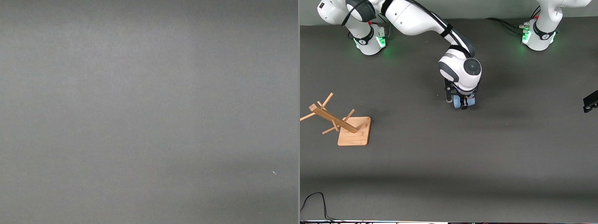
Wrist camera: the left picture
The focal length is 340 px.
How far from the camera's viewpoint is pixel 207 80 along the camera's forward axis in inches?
22.56

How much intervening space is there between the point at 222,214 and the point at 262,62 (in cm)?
27.7

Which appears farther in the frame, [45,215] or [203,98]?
[45,215]

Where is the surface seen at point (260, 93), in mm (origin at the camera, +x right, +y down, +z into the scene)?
(193, -31, 567)

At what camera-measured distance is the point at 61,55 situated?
59.2 centimetres

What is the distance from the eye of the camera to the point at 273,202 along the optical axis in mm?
576

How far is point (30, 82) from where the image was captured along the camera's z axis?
0.599 m

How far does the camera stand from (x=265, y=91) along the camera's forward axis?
22.27 inches

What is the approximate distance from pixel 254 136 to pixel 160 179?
0.182 m

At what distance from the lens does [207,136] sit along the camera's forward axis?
22.79 inches

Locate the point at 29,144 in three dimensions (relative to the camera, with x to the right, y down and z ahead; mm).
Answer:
(-209, 59, 606)

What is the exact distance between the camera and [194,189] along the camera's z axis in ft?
1.925

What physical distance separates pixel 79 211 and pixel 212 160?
0.844 ft

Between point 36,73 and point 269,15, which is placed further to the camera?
point 36,73

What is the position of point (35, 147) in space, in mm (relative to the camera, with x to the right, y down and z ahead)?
(-199, 63, 606)

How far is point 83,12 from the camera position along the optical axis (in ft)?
1.915

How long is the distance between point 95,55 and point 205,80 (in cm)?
19.5

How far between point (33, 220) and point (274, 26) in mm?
547

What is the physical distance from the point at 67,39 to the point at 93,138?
17.5 cm

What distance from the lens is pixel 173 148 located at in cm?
58.5
